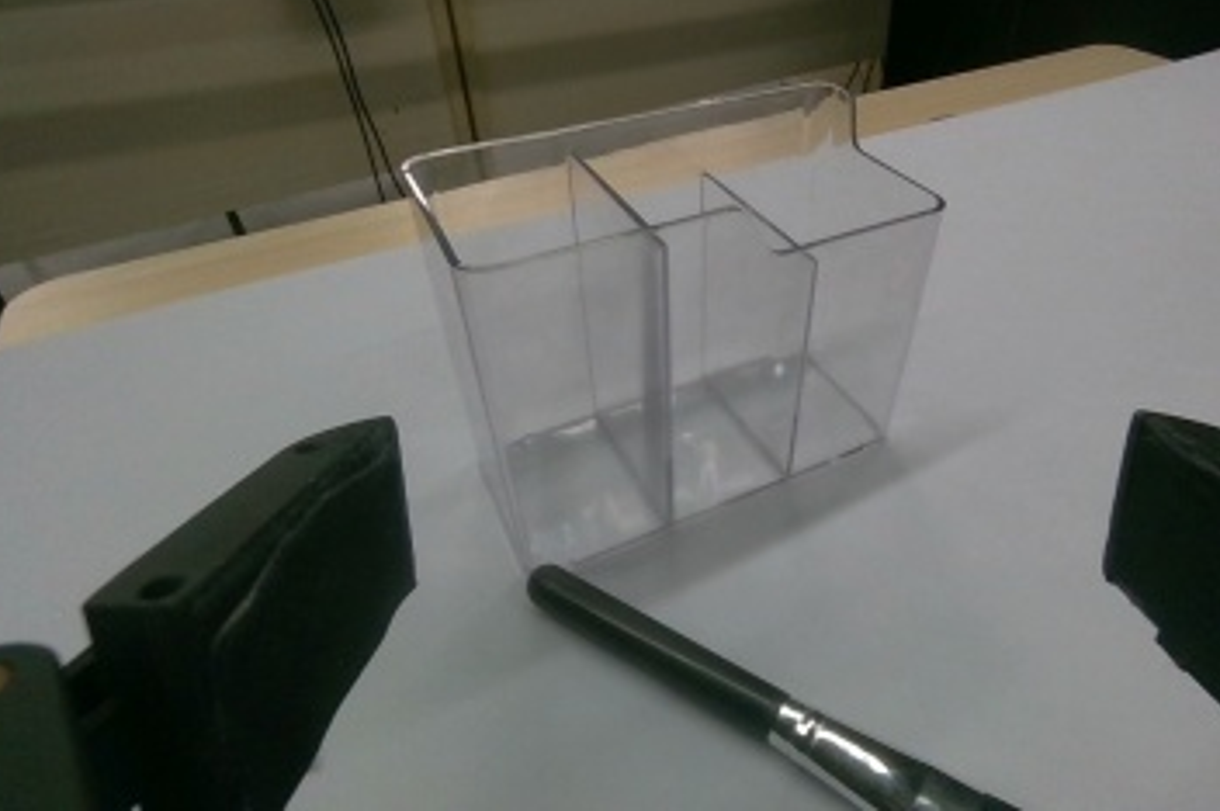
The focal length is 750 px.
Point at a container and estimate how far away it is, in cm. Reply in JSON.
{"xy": [681, 251], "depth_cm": 16.2}
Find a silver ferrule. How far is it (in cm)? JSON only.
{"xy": [878, 778], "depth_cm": 16.1}
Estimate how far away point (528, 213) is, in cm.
19.8
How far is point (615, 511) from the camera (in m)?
0.20
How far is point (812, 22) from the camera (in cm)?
168.5
